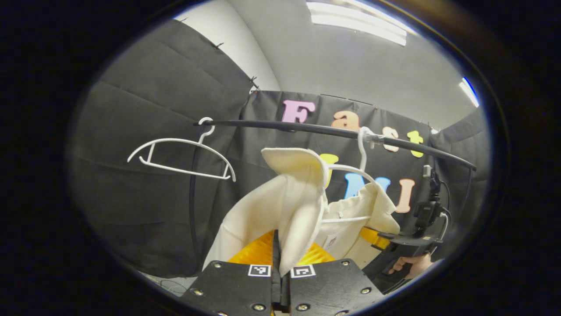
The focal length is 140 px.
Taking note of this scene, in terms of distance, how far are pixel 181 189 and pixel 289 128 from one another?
899mm

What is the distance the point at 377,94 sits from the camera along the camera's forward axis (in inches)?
73.24

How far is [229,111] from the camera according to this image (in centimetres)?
122.1

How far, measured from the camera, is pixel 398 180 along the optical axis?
809 mm

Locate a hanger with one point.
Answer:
(350, 169)

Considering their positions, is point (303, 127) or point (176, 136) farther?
point (176, 136)

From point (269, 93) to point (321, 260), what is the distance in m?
1.668

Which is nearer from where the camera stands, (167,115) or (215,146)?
(167,115)

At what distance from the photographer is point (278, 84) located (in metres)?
2.654

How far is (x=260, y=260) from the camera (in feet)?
0.272

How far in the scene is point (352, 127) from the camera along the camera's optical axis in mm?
1071

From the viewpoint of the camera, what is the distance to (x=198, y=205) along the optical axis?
90.5 centimetres

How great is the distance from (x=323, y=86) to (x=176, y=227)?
3160 millimetres

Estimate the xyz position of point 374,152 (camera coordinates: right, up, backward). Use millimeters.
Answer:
(742, 74, -930)

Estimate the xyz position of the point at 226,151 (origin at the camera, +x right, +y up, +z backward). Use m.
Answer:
(-0.486, 0.093, -1.205)

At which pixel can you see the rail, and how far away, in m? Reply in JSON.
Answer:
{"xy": [333, 130], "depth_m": 0.319}

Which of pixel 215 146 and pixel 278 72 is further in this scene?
pixel 278 72

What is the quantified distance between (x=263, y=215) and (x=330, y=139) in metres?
1.045

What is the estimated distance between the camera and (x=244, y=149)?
1.167 metres
